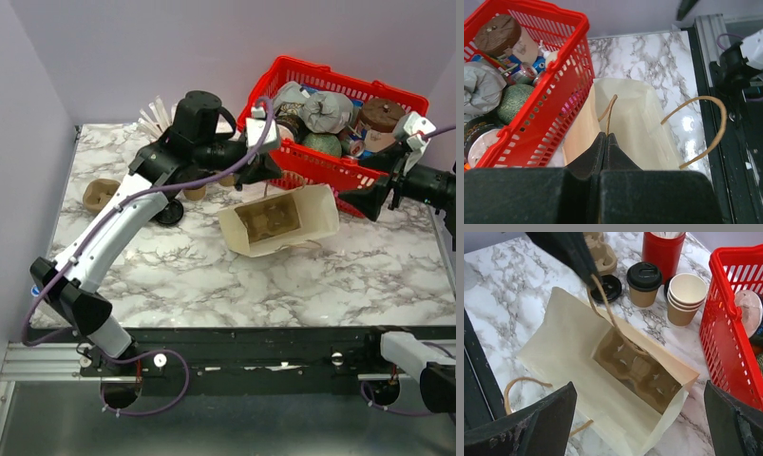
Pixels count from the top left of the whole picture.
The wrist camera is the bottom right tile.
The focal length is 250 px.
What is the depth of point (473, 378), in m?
0.550
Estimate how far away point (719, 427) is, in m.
0.119
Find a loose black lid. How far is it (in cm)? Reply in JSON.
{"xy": [611, 287], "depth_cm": 68.8}
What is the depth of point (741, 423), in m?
0.091
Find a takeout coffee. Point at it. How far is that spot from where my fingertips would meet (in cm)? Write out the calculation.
Where the fingertips would meet: at (639, 390), depth ≈ 14.9 cm
Takeout coffee: at (643, 296), depth ≈ 62.4 cm
Forward = object depth − fingertip depth = 62.4 − 14.9 = 47.5 cm
Right of the fingertips ≈ -1.0 cm
Down from the fingertips ≈ -17.1 cm
Straight-line distance = √(forward² + right² + down²) = √(47.5² + (-1.0)² + (-17.1)²) = 50.5 cm
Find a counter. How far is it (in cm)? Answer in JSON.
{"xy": [502, 286], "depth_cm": 67.1}
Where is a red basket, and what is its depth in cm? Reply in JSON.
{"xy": [722, 340], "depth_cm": 47.5}
